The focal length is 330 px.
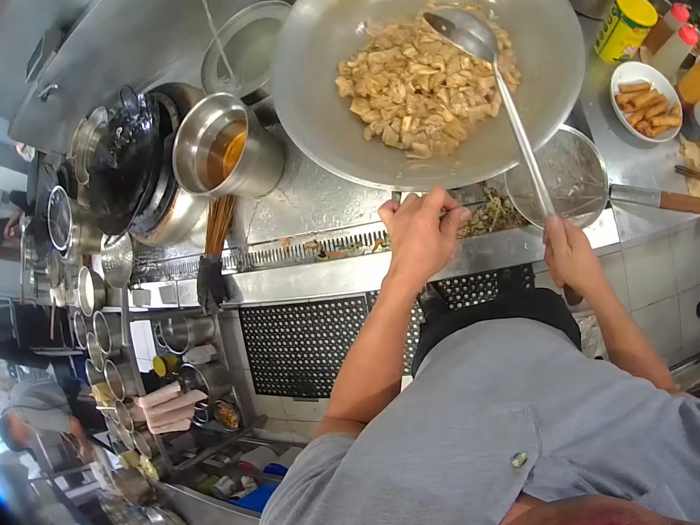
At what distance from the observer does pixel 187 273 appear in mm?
967

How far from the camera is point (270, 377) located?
1654 mm

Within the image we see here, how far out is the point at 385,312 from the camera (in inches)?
15.59

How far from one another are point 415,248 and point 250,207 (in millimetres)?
605

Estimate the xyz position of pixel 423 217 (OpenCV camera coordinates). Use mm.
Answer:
(86, -52, 378)

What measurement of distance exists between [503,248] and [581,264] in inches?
10.08

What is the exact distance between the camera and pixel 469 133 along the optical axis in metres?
0.53

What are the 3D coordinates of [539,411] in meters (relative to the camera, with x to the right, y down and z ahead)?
(0.138, 0.124, 0.209)

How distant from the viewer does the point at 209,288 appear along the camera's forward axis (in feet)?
2.60

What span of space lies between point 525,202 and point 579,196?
0.16 m

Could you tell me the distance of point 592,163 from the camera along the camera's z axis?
20.88 inches

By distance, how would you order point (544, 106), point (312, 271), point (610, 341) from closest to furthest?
point (610, 341)
point (544, 106)
point (312, 271)

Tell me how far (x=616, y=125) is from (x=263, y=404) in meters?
1.95

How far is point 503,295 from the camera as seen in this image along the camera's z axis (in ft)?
3.95

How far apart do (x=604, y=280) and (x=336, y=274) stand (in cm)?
52.7

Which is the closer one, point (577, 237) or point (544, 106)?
point (577, 237)

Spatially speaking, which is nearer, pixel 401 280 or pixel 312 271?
pixel 401 280

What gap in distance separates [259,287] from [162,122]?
1.792 feet

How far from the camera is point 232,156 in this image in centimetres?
79.8

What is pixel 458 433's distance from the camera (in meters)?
0.22

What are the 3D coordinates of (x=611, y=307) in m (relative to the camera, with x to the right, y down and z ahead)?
(0.332, 0.075, 0.331)

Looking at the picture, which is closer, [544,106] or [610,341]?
[610,341]

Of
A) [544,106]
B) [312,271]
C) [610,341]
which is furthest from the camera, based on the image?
[312,271]
